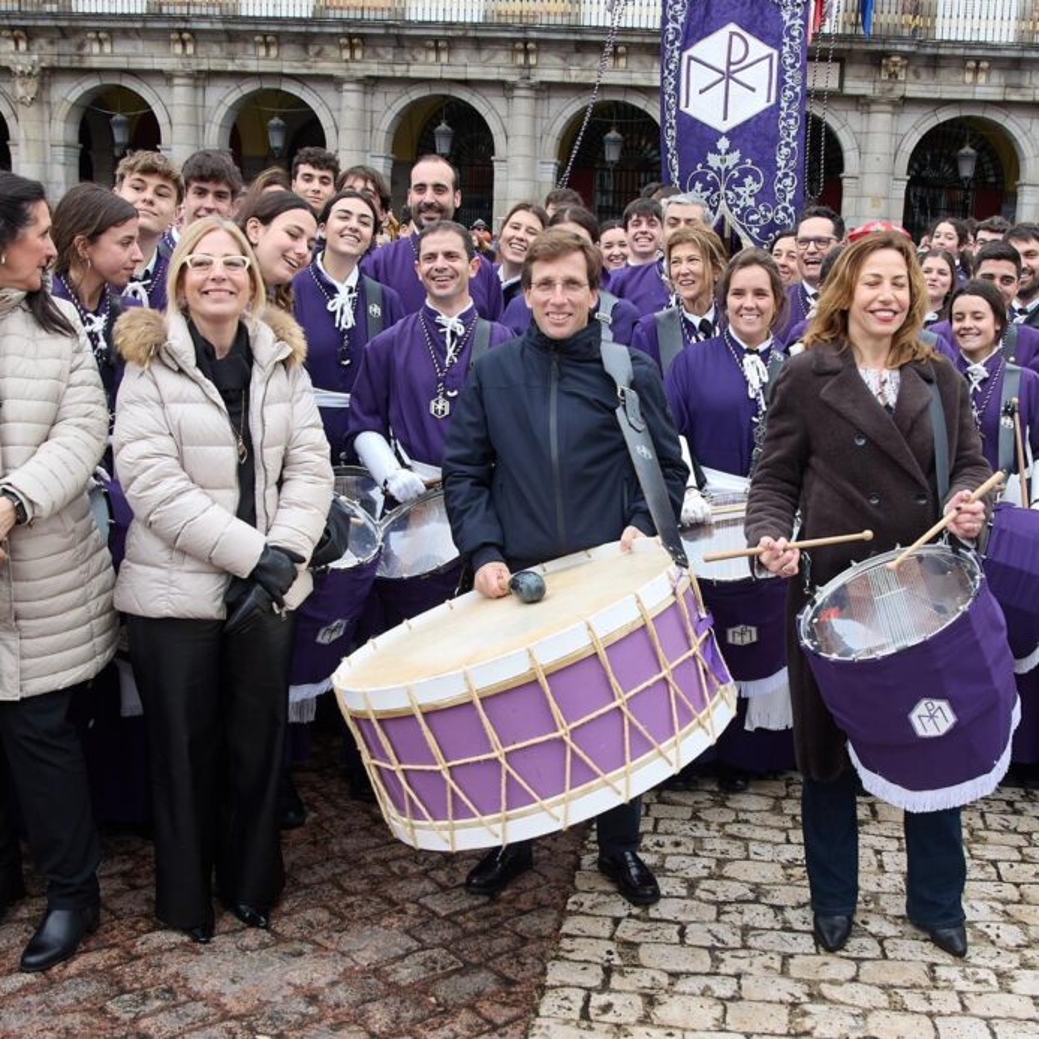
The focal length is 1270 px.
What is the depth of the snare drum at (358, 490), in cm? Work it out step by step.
Endpoints: (333, 469), (383, 502)
True span ~ 24.5 cm
Apparent span = sqrt((383 - 333)**2 + (502 - 469)**2) = 60 px
Distance from the camera = focal length * true span / apparent span = 1270 * 24.5 / 60 = 518.6 cm
